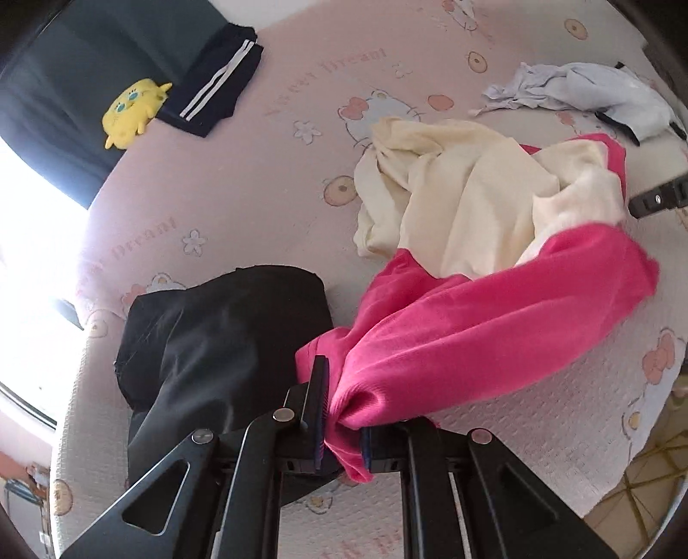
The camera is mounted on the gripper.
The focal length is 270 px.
the cream garment at (465, 194) depth (from camera): 9 inches
the black garment at (215, 344) depth (from camera): 7 inches
the spot at pixel (221, 480) depth (from camera): 2 inches
the spot at pixel (345, 219) depth (from camera): 17 inches
the spot at pixel (185, 250) depth (from camera): 18 inches
the spot at pixel (433, 87) depth (from camera): 18 inches
sensor-to-spot at pixel (309, 289) distance: 12 inches
